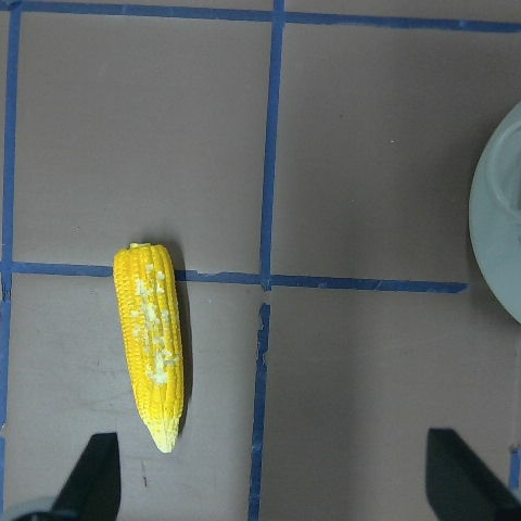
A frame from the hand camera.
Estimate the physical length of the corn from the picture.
0.18 metres.

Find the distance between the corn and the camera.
0.42 metres.

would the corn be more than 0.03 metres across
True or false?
True.

